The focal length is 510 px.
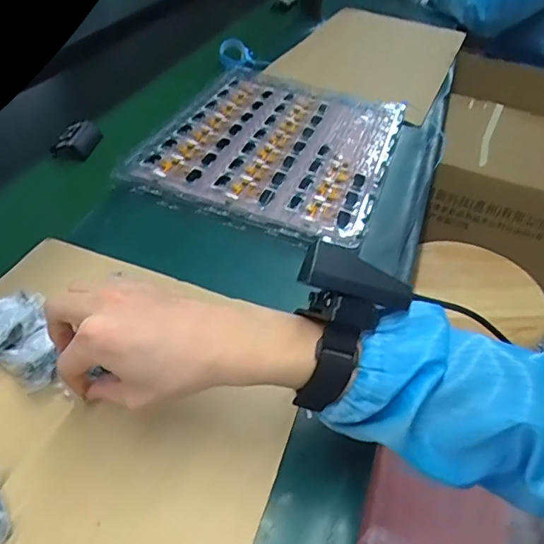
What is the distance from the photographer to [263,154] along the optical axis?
2.246ft

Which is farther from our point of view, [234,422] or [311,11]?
[311,11]

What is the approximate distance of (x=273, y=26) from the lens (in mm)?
1278

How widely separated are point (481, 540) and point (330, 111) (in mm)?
627

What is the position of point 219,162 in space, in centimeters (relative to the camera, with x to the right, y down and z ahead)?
(-6.7, -14.0, 64.9)

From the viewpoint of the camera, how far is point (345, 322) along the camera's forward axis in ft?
1.083

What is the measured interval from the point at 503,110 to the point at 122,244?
0.944 meters

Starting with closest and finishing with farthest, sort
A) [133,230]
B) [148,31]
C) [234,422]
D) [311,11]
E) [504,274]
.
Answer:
[234,422] < [133,230] < [504,274] < [311,11] < [148,31]

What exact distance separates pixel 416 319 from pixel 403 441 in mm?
76

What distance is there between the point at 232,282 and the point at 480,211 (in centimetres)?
92.3

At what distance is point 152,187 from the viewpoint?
0.600 m

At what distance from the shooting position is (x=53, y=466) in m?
0.365

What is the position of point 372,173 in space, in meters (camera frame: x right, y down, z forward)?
(0.133, -0.130, 0.672)

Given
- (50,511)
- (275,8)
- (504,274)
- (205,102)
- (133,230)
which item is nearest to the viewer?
(50,511)

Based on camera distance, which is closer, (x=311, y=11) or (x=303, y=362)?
(x=303, y=362)

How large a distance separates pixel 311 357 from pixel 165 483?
14.7 centimetres

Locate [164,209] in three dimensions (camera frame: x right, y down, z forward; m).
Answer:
(-0.126, -0.073, 0.598)

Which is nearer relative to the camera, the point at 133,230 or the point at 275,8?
the point at 133,230

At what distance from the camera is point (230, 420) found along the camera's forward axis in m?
0.401

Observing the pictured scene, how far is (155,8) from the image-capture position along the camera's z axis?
60.04 inches

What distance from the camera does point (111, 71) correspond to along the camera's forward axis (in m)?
1.605

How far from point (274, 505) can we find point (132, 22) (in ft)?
5.062

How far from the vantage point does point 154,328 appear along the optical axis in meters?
0.323
